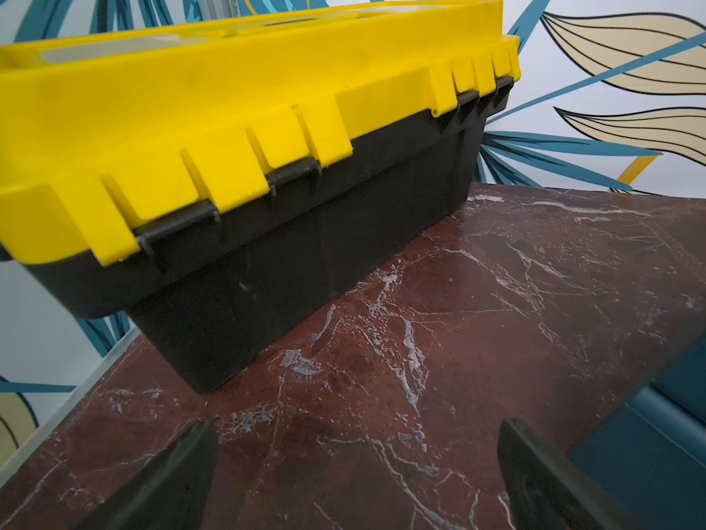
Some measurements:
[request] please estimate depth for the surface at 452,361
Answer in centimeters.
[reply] Around 21.2 centimeters.
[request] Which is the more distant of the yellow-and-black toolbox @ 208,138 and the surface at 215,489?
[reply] The surface at 215,489.
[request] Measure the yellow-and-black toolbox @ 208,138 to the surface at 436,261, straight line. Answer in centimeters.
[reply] Around 22.4 centimeters.
